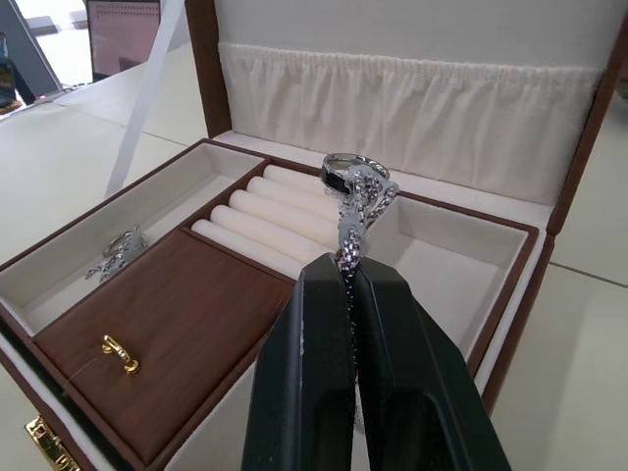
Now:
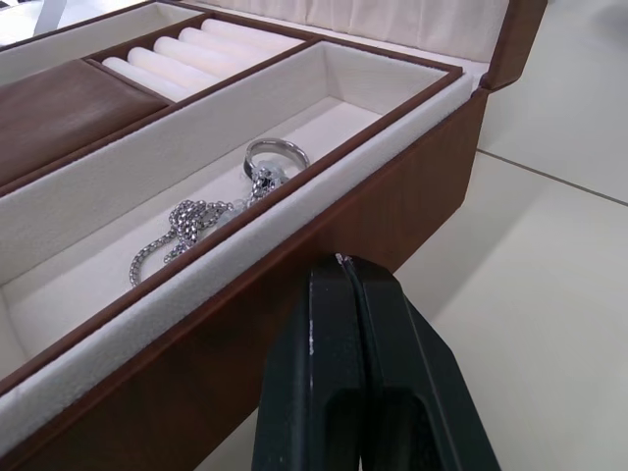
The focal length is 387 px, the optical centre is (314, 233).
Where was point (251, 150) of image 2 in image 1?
hidden
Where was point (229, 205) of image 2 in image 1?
hidden
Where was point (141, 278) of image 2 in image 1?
hidden
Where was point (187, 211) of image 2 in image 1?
hidden
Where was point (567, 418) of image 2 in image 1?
out of view
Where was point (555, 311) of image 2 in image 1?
out of view
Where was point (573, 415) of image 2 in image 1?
out of view
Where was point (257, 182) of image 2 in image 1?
hidden
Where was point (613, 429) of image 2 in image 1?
out of view
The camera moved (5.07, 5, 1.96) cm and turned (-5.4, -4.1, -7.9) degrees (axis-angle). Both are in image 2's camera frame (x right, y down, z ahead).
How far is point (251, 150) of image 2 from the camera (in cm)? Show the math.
Match in image 1: hidden, so can't triangulate
Estimated depth ≈ 14.9 cm
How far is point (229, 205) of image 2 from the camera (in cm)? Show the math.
Match in image 1: hidden, so can't triangulate
Estimated depth ≈ 13.5 cm
